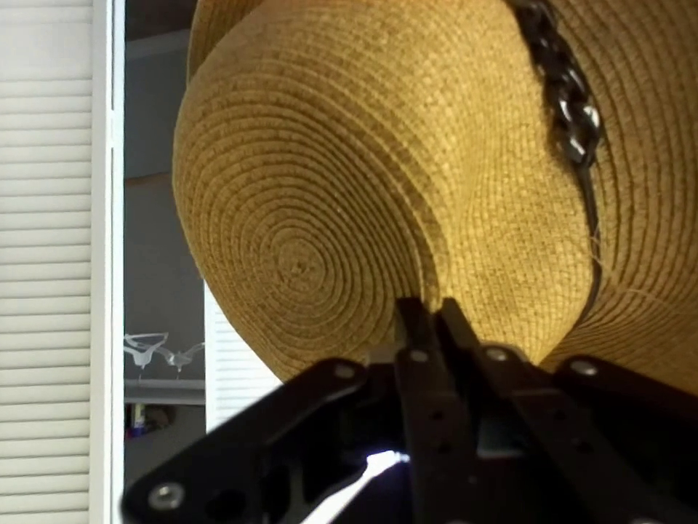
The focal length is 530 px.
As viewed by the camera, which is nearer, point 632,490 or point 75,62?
point 632,490

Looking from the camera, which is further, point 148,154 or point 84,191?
point 148,154

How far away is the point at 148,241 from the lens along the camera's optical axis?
84.22 inches

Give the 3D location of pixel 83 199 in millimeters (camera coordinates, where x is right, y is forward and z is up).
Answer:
(-494, 980, 117)

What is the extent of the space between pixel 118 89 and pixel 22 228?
329 mm

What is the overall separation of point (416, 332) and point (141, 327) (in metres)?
2.147

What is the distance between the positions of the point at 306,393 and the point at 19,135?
1.114 meters

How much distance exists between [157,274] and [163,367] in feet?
1.209

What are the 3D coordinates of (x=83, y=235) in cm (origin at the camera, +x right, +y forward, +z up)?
(-48.5, 96.3, 4.9)

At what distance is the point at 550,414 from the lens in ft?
0.323

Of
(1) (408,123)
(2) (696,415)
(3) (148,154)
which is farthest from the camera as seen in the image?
(3) (148,154)

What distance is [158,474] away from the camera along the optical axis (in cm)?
8.8

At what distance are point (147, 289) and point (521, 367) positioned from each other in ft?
7.110

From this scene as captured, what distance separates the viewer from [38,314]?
92.5 centimetres

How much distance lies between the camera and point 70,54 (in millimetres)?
1031

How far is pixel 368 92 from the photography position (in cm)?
14.6

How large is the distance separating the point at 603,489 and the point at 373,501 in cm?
3.4

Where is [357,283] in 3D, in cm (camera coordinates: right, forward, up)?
(0.3, 17.0, -0.7)

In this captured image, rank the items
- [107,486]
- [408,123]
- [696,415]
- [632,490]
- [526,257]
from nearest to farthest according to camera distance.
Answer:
[632,490] < [696,415] < [408,123] < [526,257] < [107,486]

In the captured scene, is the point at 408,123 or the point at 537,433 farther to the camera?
the point at 408,123

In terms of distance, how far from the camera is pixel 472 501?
0.245 feet

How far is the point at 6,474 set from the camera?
2.907 ft

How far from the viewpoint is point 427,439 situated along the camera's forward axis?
9.1cm
